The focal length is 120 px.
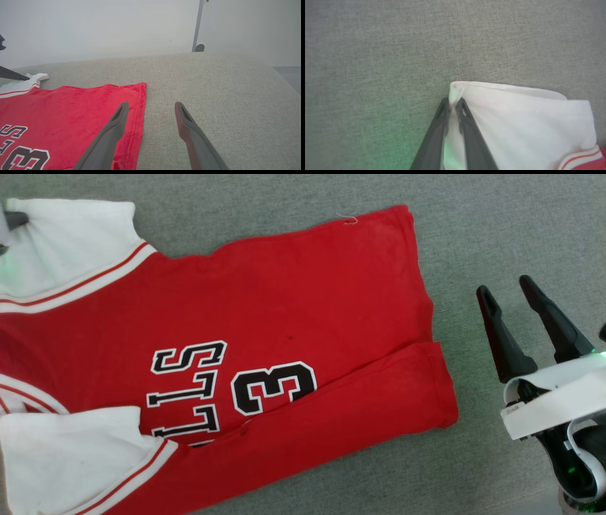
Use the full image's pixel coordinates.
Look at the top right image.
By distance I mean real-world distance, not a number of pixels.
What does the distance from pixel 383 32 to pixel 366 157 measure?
0.10 meters

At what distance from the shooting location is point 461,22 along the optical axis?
0.10 metres

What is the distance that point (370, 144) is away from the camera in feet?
0.30

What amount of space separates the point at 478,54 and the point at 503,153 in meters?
0.09

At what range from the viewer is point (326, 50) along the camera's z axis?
85 mm

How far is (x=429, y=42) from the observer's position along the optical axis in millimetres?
94

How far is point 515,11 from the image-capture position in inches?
4.19

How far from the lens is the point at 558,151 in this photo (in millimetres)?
106

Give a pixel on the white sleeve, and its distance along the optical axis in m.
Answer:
(517, 122), 0.102 m

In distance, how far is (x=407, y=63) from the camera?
9.3 centimetres

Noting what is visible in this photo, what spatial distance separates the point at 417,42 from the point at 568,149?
0.17 metres

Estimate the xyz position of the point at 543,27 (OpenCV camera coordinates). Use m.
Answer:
(0.087, -0.053, 0.110)

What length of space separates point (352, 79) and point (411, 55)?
0.05 m

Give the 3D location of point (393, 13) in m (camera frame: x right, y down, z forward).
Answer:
(-0.049, -0.055, 0.091)

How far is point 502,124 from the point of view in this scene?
100 mm
